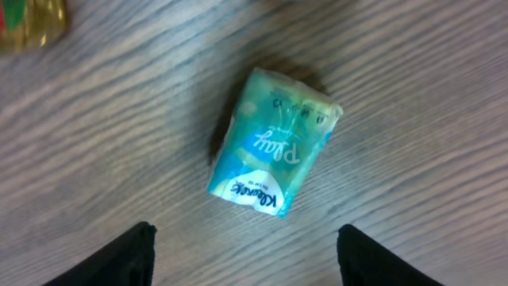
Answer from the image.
At full length, the small teal Kleenex tissue pack seen at (x=274, y=151) measures close to 7.5 cm.
From the image, the width of the small teal Kleenex tissue pack seen at (x=274, y=151) is estimated at 4.9 cm.
Along the camera's viewing axis, the yellow drink bottle seen at (x=32, y=19) is 13.1 cm out.
The small teal Kleenex tissue pack seen at (x=274, y=151) has a depth from the camera of 13.5 cm.
